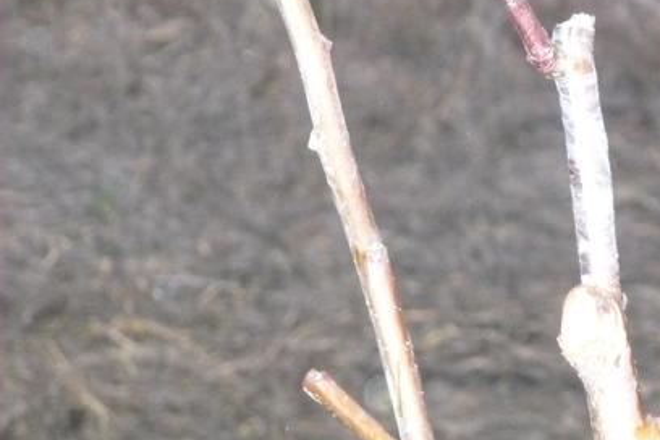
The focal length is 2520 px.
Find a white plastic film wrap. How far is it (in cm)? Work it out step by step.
Position in the image: (586, 149)
Edge pixels: (573, 16), (602, 285)
Size in pixels = √((602 - 573)² + (285 - 16)²) = 271 px
True size ≈ 5.7 cm
Depth = focal length × true size / size in pixels = 2520 × 5.7 / 271 = 53.0 cm
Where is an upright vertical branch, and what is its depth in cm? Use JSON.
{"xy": [604, 309], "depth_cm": 53.0}
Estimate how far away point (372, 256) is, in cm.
56.3
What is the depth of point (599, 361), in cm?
53.1
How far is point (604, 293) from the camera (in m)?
0.533
